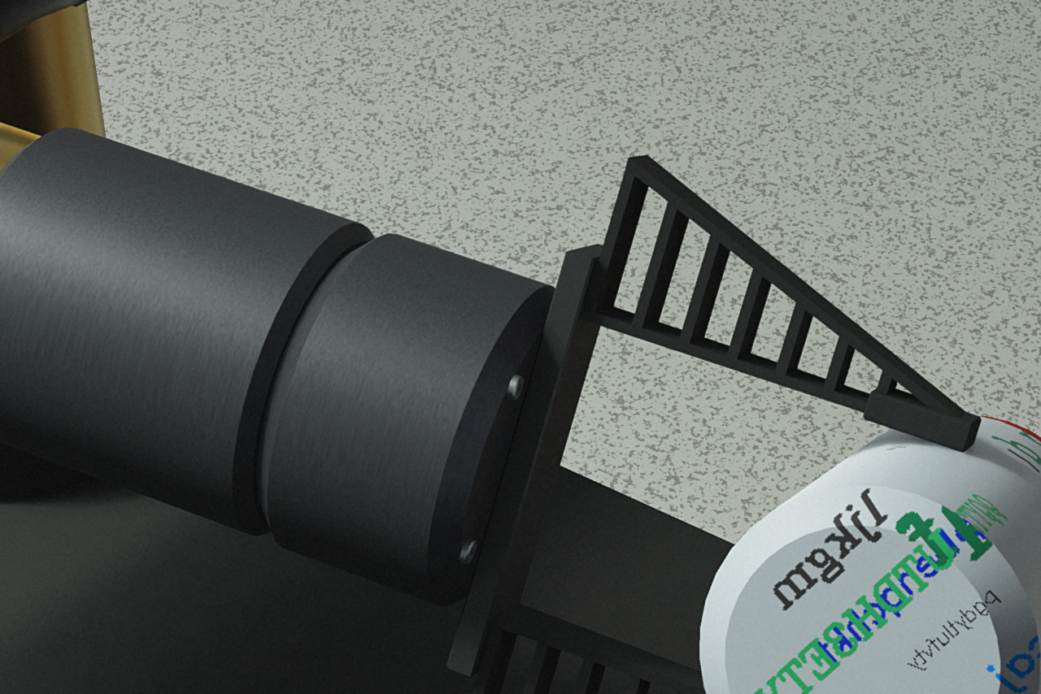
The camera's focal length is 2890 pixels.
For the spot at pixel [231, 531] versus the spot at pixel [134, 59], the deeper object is the spot at pixel [134, 59].
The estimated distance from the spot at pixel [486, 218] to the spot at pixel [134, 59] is 0.31 m.
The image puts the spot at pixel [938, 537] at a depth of 0.49 m.
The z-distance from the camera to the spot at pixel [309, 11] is 2.09 m.
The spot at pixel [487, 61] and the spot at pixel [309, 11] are 0.14 m apart.
